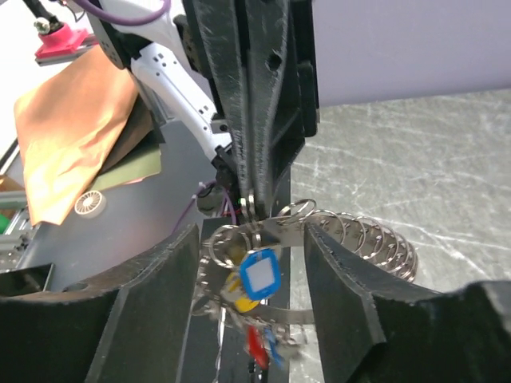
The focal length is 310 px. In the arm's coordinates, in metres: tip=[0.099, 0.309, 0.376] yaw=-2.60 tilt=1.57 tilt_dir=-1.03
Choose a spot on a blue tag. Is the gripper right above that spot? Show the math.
Blue tag: pixel (259, 270)
Where the gripper would land: (301, 371)
Offset right in the picture ≈ 0.001 m
Offset up in the picture ≈ -0.011 m (as if seen from straight overhead; perspective puts the point's pixel above the landing spot)
Picture right, in the arm's axes = (cos(yaw), sin(yaw)) = (cos(-2.60), sin(-2.60)) = (-0.857, -0.516)
Picture up, in the arm's axes = (-sin(yaw), cos(yaw)) = (0.516, -0.857)
Move = offset right × picture right + offset up × picture up = 0.001 × (-0.857, -0.516) + (-0.011) × (0.516, -0.857) = (-0.007, 0.009) m
Goal = tip + move = (0.099, 0.309) + (-0.007, 0.009) = (0.092, 0.318) m
Distance to move = √((-0.007)² + 0.009²) = 0.011 m
Lined up (within 0.02 m)? 0.011 < 0.02, so yes
